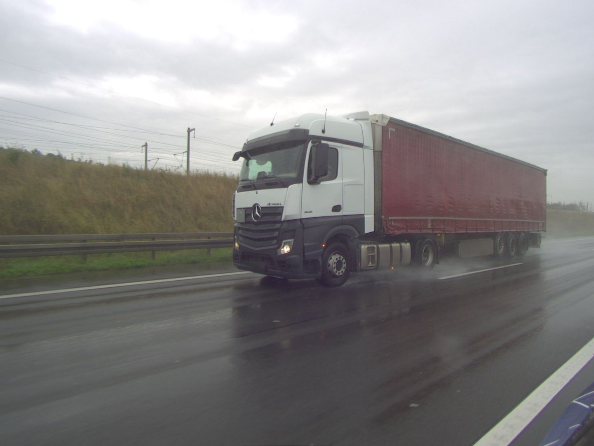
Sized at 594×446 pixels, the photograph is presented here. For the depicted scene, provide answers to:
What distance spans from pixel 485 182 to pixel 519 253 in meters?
3.26

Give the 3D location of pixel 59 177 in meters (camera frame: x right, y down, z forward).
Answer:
(-10.48, -1.93, 16.03)

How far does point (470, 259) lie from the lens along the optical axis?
1208 centimetres

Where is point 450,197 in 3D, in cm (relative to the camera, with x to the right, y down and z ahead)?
(470, -76, 1139)

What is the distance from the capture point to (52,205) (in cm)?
1387

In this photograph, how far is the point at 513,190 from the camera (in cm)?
1509

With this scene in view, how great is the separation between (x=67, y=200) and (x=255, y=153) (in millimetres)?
9826

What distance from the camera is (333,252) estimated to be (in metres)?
7.85

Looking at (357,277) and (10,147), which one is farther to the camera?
(10,147)

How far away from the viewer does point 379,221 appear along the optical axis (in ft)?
29.6

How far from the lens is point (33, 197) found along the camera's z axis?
1384cm

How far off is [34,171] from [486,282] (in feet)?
57.4

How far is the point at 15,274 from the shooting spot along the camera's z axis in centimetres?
894

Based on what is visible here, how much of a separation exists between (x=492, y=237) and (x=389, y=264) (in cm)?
680

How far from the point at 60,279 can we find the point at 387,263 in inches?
343

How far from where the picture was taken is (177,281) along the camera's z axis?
8.34 m

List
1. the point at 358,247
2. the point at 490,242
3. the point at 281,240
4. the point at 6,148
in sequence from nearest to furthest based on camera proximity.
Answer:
1. the point at 281,240
2. the point at 358,247
3. the point at 490,242
4. the point at 6,148

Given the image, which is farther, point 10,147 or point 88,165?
point 88,165

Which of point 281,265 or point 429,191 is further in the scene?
point 429,191

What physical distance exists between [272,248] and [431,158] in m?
5.48

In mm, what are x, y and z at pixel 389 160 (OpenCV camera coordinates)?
(2315, -1515, 9236)

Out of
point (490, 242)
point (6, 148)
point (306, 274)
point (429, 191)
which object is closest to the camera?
point (306, 274)

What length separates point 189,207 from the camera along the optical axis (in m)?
18.0
